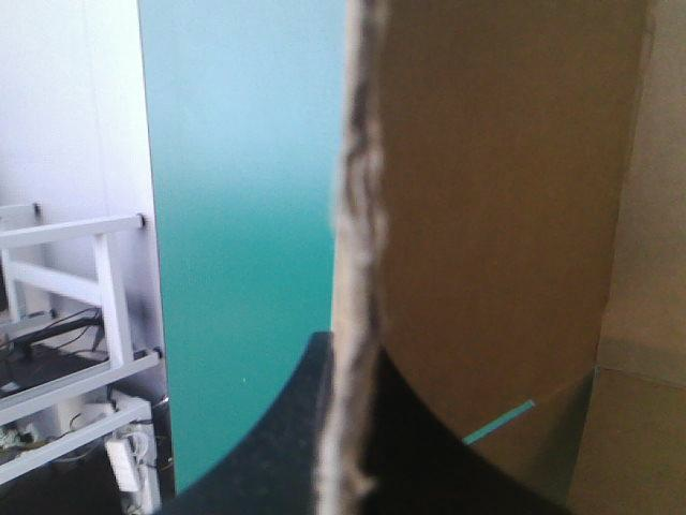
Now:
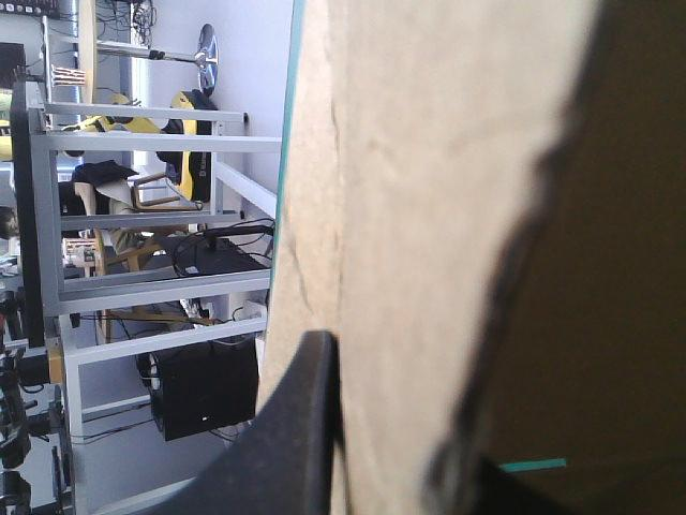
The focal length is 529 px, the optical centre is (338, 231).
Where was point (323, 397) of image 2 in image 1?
on the gripper
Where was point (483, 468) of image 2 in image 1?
on the gripper
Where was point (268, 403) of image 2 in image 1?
on the gripper
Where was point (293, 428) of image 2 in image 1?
on the gripper
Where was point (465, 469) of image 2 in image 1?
on the gripper
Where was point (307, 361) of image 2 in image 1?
on the gripper
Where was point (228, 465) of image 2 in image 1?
on the gripper
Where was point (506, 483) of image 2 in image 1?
on the gripper
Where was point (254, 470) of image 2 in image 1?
on the gripper
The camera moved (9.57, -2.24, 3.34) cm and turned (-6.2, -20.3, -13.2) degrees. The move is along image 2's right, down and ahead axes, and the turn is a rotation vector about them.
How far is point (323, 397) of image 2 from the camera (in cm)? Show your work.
Match in image 1: it moves with the camera, so can't triangulate
Depth ≈ 8.8 cm
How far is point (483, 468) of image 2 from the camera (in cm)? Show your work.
Match in image 1: it moves with the camera, so can't triangulate
Depth ≈ 6.8 cm
